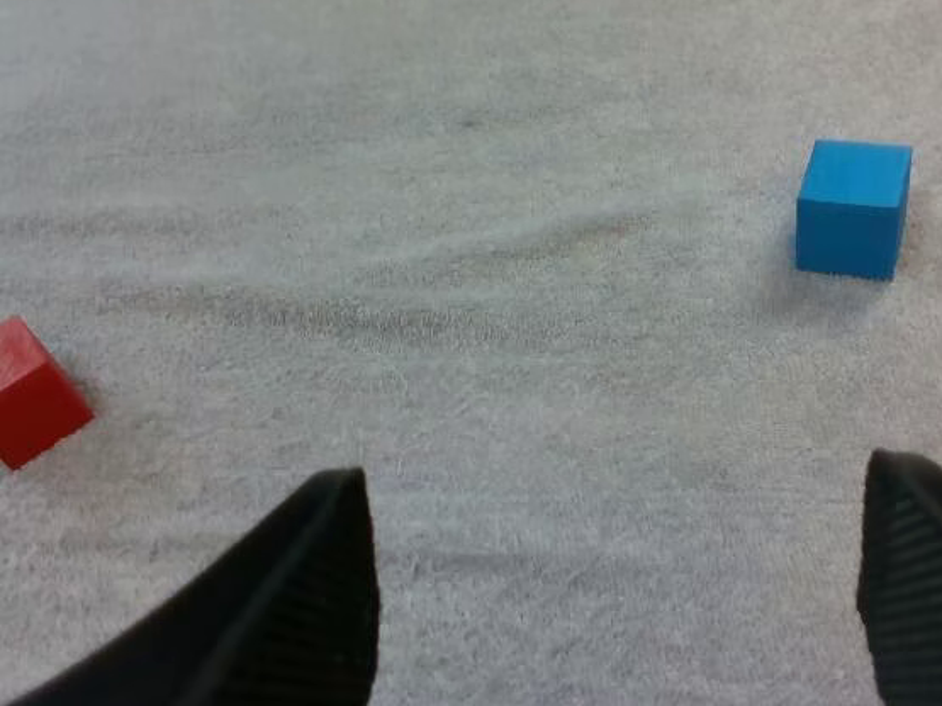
> In a list sorted by decreasing x-coordinate, would an object exactly at the image centre come after or before the blue cube at 854,192?
after
> If someone pokes the left side of the red cube at 43,408 from the camera's perspective, does it slide farther or closer with respect to the blue cube at 854,192?
closer
